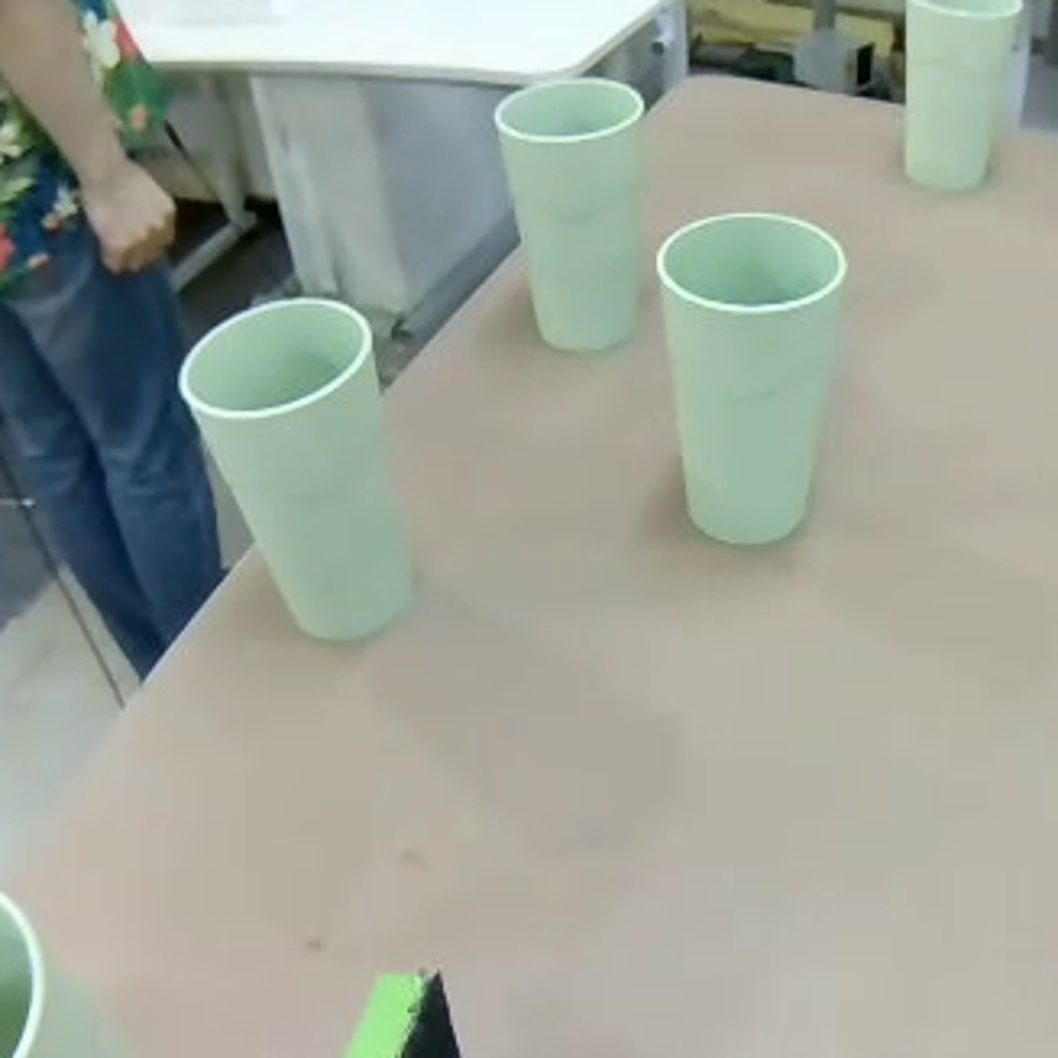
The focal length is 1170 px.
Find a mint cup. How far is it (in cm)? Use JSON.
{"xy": [752, 399], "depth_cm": 54.3}
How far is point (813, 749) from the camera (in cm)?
54.9
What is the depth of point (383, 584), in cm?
58.7
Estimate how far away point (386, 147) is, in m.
2.112
